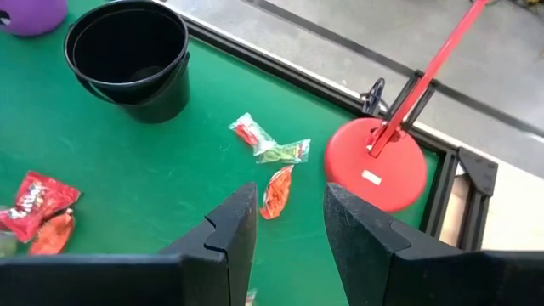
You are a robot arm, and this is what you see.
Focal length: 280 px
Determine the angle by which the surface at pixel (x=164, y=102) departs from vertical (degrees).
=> 13
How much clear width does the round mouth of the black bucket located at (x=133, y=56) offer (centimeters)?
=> 14
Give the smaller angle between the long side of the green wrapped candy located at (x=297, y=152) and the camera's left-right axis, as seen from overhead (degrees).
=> 3
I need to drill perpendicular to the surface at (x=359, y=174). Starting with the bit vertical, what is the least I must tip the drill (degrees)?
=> 5
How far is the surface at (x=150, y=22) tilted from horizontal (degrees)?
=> 84
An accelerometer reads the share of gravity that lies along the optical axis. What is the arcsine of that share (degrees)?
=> 65
